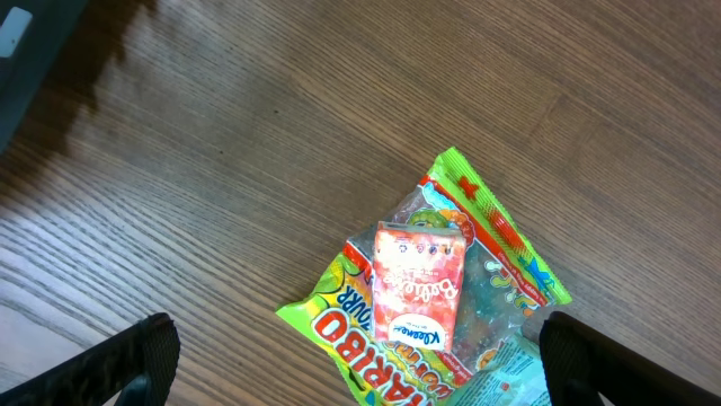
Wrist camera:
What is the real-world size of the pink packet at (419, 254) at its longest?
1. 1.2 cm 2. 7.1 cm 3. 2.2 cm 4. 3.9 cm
2
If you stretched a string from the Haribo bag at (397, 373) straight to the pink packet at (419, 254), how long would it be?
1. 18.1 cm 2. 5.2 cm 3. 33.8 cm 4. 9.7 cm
4
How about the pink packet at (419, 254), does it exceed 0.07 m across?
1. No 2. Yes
1
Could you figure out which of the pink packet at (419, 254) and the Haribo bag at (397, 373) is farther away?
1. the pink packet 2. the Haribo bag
2
